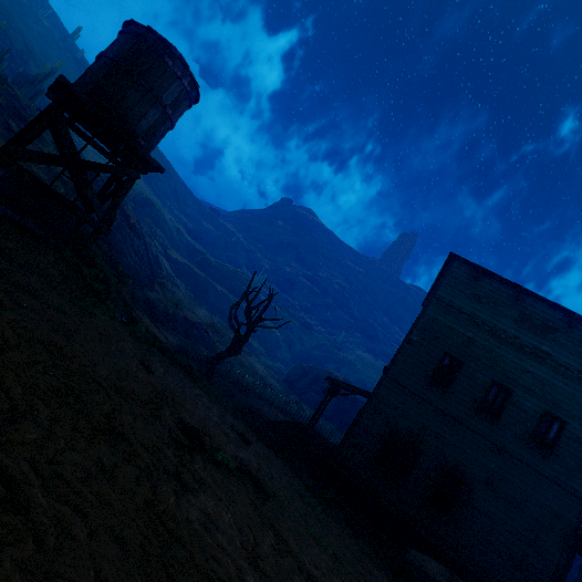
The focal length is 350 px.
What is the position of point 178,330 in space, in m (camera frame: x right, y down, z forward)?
(-8.63, 3.05, 27.73)

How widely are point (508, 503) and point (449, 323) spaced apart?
6.74 m

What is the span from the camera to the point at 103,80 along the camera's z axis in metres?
9.48

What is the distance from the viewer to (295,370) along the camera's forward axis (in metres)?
47.8

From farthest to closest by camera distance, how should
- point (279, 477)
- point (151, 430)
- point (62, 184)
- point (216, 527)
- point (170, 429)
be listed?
1. point (62, 184)
2. point (279, 477)
3. point (170, 429)
4. point (151, 430)
5. point (216, 527)

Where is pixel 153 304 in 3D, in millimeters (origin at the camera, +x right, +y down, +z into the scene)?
(-10010, 1023, 26271)

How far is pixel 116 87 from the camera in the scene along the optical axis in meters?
9.53

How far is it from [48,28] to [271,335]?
65572mm

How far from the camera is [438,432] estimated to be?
44.3 feet

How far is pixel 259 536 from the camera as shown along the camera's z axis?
4517 mm

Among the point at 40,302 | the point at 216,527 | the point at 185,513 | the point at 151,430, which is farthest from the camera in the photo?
the point at 40,302

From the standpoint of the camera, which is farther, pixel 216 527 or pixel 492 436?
pixel 492 436

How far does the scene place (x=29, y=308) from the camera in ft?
18.4

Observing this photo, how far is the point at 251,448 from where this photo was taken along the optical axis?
9.34 meters

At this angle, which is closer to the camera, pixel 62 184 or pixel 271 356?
pixel 62 184

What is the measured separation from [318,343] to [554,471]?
66610mm

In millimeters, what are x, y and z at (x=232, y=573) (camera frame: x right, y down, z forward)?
(-478, 2353, 2965)

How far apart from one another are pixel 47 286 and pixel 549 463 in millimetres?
16508

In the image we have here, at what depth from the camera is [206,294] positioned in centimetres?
5476

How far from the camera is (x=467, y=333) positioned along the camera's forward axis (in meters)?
14.4

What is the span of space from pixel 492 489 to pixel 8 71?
59.6 metres

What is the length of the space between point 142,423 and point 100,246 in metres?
14.3
